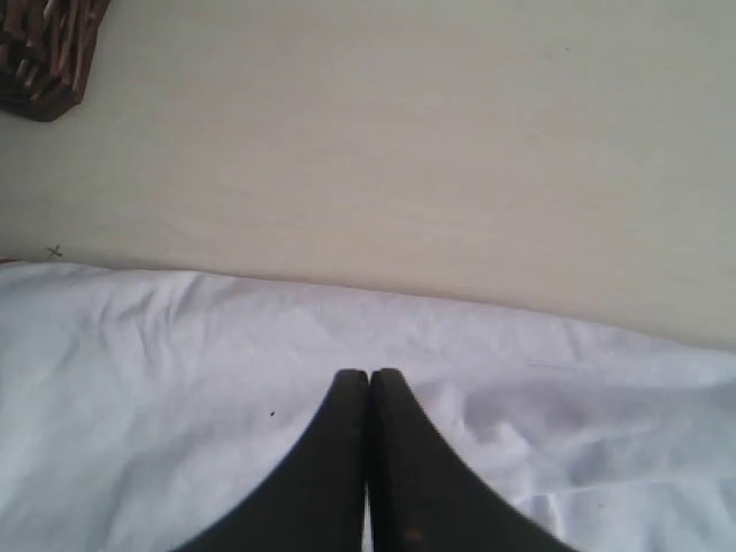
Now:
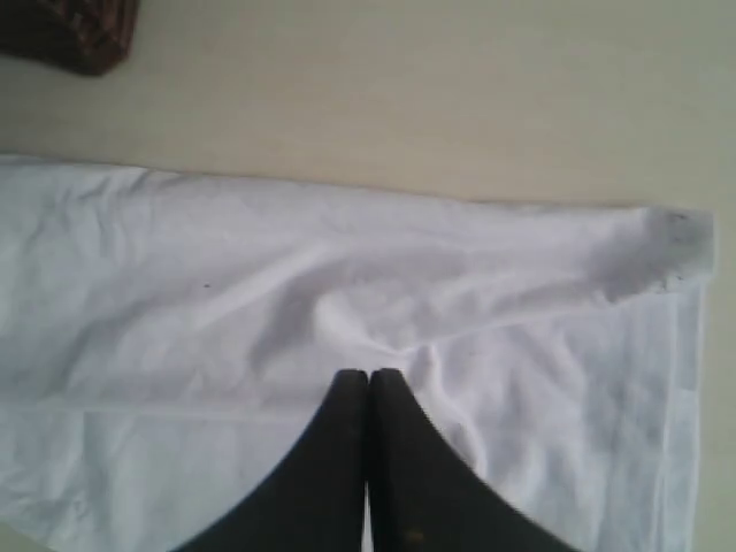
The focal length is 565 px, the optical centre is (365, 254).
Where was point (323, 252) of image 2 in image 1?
[299, 319]
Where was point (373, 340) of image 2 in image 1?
hidden
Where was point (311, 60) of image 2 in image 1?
[282, 101]
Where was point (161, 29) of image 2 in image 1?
[119, 68]
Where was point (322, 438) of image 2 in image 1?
on the gripper
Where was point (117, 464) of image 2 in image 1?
out of view
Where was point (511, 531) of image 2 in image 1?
on the gripper
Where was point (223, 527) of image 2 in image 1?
on the gripper
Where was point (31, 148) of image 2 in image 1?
out of view
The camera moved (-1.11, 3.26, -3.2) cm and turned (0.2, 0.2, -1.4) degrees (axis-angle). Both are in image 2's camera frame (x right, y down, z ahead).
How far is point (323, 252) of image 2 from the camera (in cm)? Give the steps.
Same point in image 1: (299, 319)
Lens distortion: small
Without the rotation = (299, 319) rotated by (-0.2, -0.2, 1.4) degrees = (295, 319)
Disparity in y = 319 − 252 = 67 px
Pixels from centre = 319 − 254 = 65 px
Depth = (focal length × move down − pixels from centre × move ahead) ÷ disparity = (565 × 3.26 − 65 × (-3.2)) ÷ 67 = (1841.9 − (-208)) ÷ 67 = 2049.9 ÷ 67 = 30.6 cm
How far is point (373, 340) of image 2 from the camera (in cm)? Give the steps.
Same point in image 1: hidden, so can't triangulate
Depth ≈ 29.1 cm
